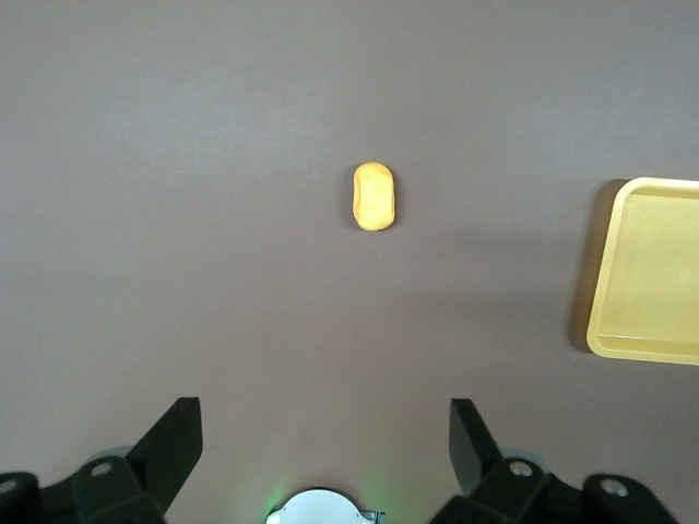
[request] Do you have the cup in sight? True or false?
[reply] False
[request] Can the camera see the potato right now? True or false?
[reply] True
